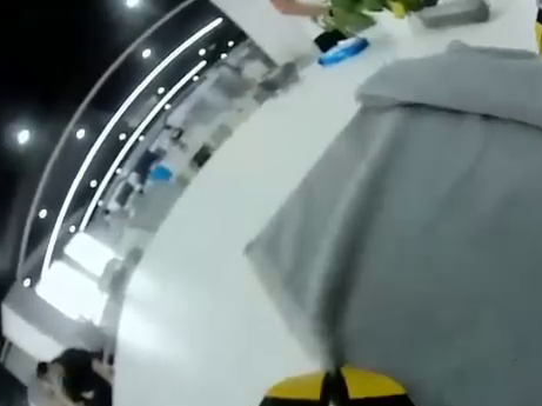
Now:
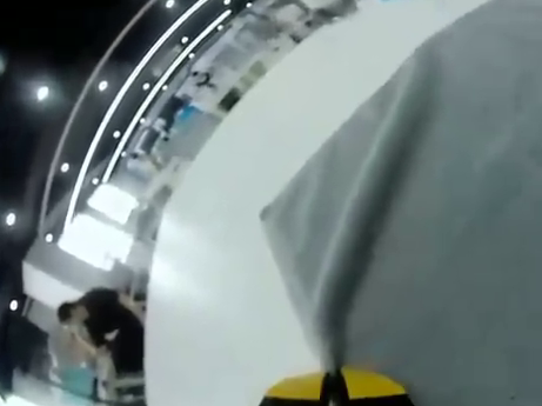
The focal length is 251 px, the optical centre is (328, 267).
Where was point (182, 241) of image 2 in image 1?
[136, 335]
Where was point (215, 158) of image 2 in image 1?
[163, 249]
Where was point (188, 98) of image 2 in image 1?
[162, 152]
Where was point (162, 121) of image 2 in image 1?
[137, 175]
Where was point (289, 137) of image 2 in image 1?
[201, 262]
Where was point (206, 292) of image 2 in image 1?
[148, 398]
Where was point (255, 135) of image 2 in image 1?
[187, 242]
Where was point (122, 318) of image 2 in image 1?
[97, 377]
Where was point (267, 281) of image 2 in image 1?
out of view
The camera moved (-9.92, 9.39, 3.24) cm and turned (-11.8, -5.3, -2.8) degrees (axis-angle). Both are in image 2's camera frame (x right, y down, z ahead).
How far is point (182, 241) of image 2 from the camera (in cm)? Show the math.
Same point in image 1: (136, 335)
Lens distortion: too large to triangulate
Depth by eye ≈ 46.6 cm
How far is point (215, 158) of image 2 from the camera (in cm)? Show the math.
Same point in image 1: (163, 249)
Lens distortion: too large to triangulate
Depth by eye ≈ 57.2 cm
